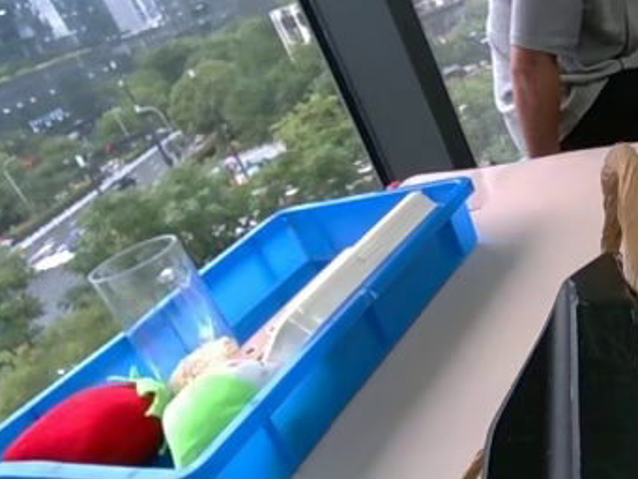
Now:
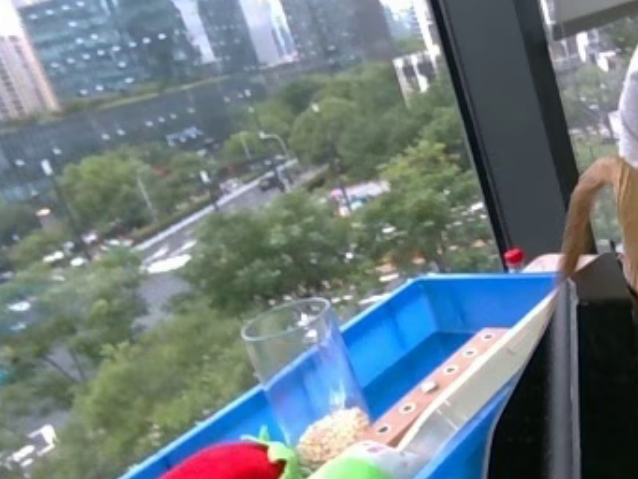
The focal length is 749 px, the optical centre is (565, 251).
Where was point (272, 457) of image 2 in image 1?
[140, 391]
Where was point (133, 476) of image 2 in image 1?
[1, 430]
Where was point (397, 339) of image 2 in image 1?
[267, 272]
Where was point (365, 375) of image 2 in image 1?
[236, 309]
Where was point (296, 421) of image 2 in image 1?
[166, 359]
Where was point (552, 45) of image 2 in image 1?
out of view
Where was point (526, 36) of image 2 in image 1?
out of view
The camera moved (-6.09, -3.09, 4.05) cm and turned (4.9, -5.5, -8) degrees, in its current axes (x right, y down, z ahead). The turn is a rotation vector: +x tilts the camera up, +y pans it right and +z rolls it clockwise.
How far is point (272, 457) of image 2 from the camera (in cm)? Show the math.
Match in image 1: (140, 391)
Lens distortion: small
Without the rotation = (140, 391) rotated by (-4.9, 5.5, 8) degrees = (206, 396)
Shift in x = 206 - 272 = -66 px
Pixels from centre = 206 - 565 = -359 px
Depth = (focal length · move right - pixels from centre · move ahead) / shift = (749 · (-6.09) - (-359) · 4.05) / (-66) = (-4561.41 - (-1453.95)) / (-66) = -3107.46 / (-66) = 47.1 cm
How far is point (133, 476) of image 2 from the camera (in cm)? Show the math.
Match in image 1: (1, 430)
Lens distortion: small
Without the rotation = (1, 430) rotated by (-4.9, 5.5, 8) degrees = (75, 412)
Shift in y = 412 - 476 = -64 px
Pixels from centre = 412 - 251 = 161 px
Depth = (focal length · move down - pixels from centre · move ahead) / shift = (749 · (-3.09) - 161 · 4.05) / (-64) = (-2314.41 - 652.05) / (-64) = -2966.46 / (-64) = 46.4 cm
